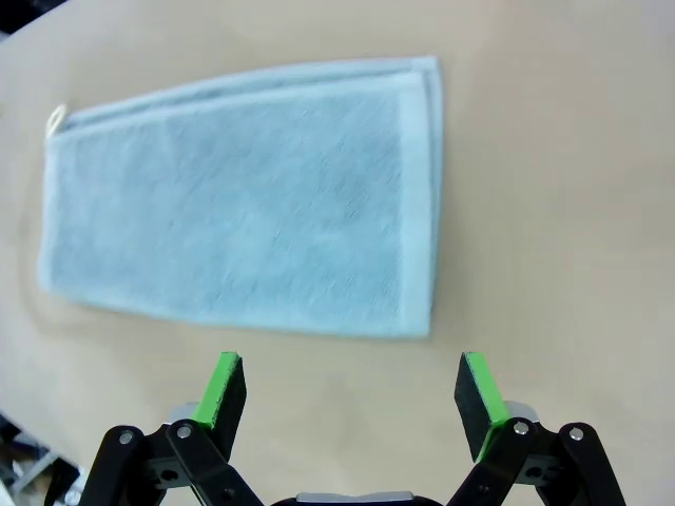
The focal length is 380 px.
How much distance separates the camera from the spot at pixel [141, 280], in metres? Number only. 0.294
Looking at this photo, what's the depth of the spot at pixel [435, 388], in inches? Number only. 10.1
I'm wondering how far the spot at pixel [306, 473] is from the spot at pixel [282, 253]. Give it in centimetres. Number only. 20.0
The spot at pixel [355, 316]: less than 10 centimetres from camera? no
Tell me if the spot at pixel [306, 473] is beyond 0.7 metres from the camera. no
